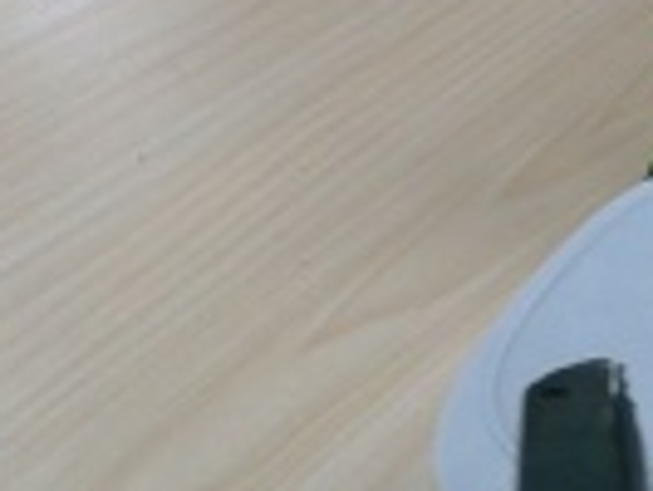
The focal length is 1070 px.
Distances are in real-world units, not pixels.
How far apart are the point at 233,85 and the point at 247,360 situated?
147mm

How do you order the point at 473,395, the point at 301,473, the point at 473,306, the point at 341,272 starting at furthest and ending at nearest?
the point at 341,272 → the point at 473,306 → the point at 301,473 → the point at 473,395

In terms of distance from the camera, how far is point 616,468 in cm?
8.4

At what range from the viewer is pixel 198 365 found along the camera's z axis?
1.050ft

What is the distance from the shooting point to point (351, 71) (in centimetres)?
42.8

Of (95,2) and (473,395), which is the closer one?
(473,395)

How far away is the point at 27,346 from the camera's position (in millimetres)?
339

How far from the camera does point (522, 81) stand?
40.5cm

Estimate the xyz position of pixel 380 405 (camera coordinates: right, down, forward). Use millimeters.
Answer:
(15, 44, 295)

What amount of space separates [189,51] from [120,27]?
39 millimetres

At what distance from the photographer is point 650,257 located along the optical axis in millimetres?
151

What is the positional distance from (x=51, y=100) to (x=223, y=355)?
16.3cm

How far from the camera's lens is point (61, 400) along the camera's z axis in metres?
0.320

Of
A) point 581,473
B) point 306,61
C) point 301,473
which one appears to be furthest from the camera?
point 306,61

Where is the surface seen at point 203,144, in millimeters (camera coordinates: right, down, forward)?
(-40, -34, 405)

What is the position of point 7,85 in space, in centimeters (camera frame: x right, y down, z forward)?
(-11.6, -5.9, 45.4)

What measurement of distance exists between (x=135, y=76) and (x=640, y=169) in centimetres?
20.2

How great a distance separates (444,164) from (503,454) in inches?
10.05

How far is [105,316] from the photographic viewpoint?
34.3 centimetres

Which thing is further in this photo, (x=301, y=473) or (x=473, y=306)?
(x=473, y=306)

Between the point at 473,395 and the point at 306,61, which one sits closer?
the point at 473,395

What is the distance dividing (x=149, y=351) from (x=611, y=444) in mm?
251

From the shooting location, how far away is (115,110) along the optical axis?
430mm
